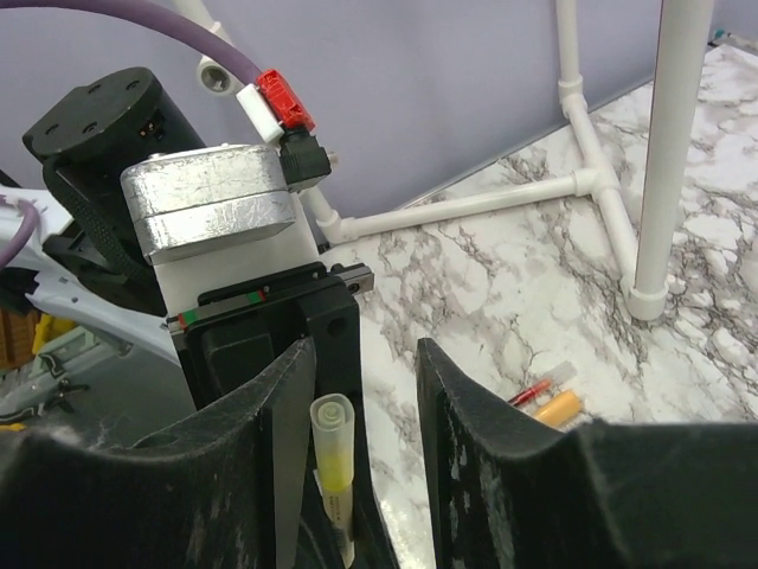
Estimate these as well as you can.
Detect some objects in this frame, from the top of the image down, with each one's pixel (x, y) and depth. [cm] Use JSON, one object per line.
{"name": "white pipe frame", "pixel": [685, 24], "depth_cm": 24.7}
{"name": "red pen", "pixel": [564, 371], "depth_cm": 46.9}
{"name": "orange marker", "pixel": [564, 407], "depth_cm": 43.1}

